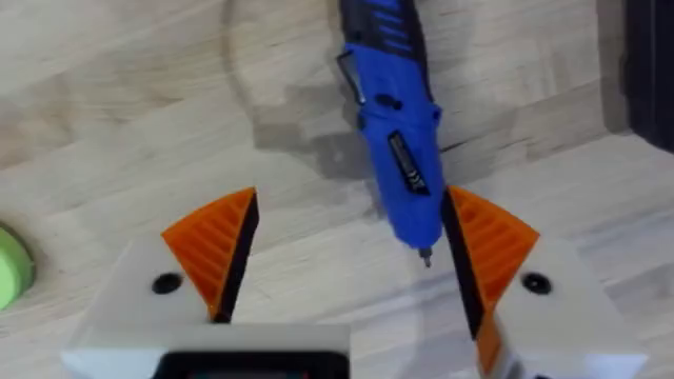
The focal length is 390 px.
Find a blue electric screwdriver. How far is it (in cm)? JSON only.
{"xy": [382, 62], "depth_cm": 23.5}
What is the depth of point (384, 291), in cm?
34.6
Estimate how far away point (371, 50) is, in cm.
23.3
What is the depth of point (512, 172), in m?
0.304
